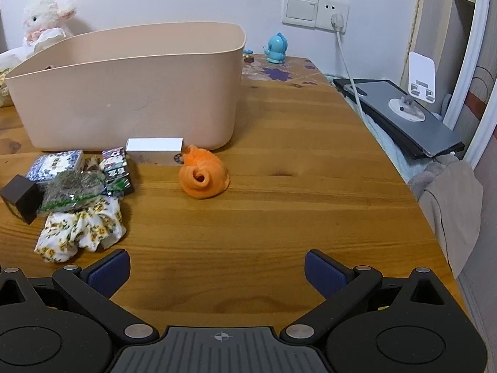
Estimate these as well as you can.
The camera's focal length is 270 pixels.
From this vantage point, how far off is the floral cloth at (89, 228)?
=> approx. 8.0 in
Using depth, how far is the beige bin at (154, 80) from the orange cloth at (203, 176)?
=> approx. 3.9 in
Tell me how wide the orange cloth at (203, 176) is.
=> approx. 1.9 in
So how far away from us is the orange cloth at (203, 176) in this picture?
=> approx. 9.8 in
